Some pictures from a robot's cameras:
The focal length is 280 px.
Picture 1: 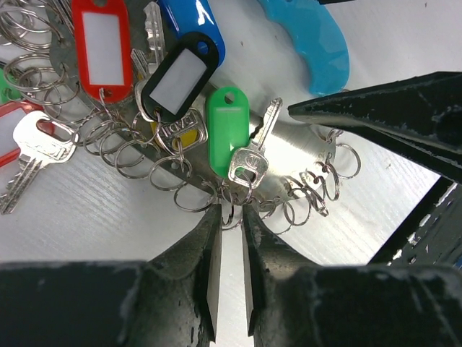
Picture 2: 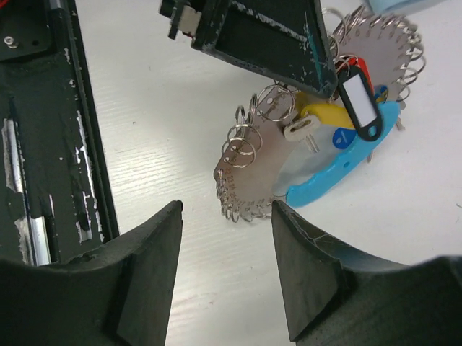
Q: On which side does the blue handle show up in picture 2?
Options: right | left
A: right
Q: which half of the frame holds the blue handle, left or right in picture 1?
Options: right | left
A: right
